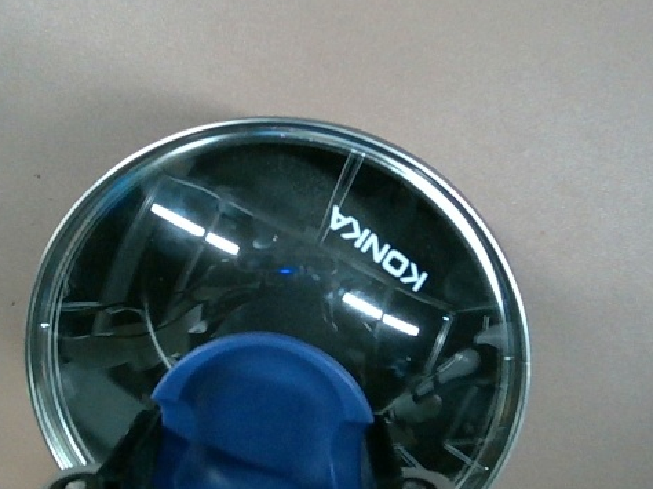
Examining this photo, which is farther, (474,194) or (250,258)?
(474,194)

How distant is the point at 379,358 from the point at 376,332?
0.010m

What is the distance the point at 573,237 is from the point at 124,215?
20.1cm

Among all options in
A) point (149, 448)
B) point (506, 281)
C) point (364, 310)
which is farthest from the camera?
point (364, 310)

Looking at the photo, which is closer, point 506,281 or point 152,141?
point 506,281

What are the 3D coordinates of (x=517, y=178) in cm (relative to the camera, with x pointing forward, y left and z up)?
(25.2, -8.8, 3.0)

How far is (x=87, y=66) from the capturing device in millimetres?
243

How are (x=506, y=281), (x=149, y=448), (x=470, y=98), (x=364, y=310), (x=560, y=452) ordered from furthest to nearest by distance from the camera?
(x=560, y=452), (x=470, y=98), (x=364, y=310), (x=506, y=281), (x=149, y=448)

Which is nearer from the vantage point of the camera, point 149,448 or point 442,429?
point 149,448

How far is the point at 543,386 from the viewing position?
27.0 cm

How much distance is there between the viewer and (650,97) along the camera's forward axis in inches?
9.69

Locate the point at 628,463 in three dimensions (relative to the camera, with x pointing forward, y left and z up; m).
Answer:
(0.277, -0.154, -0.112)

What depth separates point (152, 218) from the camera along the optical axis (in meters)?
0.185

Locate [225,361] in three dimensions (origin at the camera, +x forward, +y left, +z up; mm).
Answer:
(145, 28, -32)

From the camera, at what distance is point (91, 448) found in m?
0.190

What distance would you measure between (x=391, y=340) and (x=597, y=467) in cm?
16.0

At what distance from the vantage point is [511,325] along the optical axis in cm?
18.0

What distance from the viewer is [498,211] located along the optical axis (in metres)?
0.255

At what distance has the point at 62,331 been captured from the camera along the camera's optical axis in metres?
0.183

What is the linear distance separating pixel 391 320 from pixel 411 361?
17 mm

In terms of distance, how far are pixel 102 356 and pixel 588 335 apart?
223 millimetres

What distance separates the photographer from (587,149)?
0.250 metres

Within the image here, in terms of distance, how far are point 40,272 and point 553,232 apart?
21.9 cm
